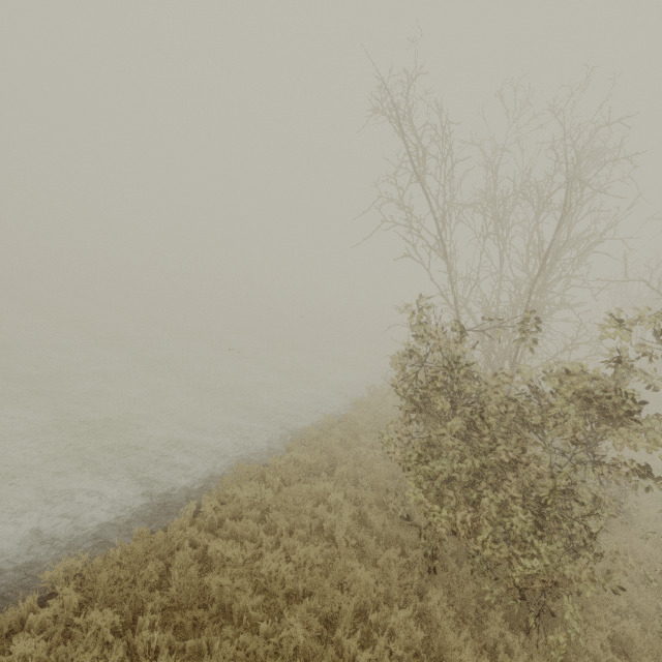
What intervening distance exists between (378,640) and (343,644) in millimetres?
539

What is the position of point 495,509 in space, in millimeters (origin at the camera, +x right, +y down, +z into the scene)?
(2734, 2956, 5484)

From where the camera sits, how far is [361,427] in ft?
40.7

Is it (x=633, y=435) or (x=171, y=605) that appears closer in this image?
(x=633, y=435)

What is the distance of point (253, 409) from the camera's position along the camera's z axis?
14.2m

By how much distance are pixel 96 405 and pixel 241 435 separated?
599 centimetres

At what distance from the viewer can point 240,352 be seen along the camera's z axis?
75.6 feet

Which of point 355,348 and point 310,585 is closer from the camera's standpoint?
point 310,585

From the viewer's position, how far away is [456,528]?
18.3ft

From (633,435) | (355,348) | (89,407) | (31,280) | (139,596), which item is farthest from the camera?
(31,280)

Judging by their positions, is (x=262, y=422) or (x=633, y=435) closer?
(x=633, y=435)

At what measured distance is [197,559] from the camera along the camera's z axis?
6.42m

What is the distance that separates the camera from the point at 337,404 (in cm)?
1551

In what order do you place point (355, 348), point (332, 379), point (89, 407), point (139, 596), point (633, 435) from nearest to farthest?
point (633, 435)
point (139, 596)
point (89, 407)
point (332, 379)
point (355, 348)

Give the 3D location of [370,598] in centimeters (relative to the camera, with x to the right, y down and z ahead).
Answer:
(72, 487, 602)

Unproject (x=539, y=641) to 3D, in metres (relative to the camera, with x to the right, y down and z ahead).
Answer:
(3.34, 4.98, 5.30)

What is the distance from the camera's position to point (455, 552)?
295 inches

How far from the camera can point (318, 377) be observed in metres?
20.0

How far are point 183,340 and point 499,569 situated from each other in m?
22.4

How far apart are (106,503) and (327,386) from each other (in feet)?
38.6

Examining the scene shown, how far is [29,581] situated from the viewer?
5648mm
